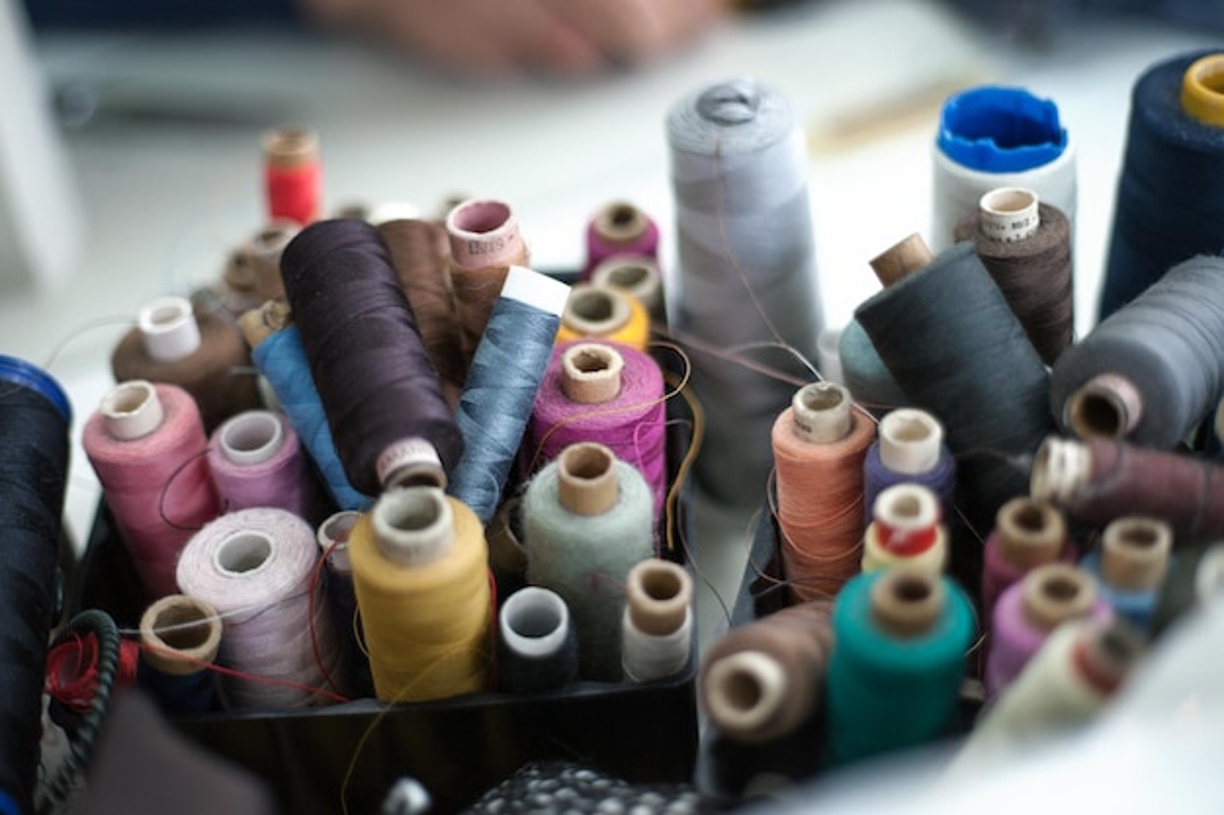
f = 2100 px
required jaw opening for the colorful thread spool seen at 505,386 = 2cm
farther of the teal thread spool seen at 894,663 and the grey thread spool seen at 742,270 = The grey thread spool
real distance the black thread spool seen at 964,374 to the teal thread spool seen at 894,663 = 12cm
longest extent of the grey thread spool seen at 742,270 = 16cm
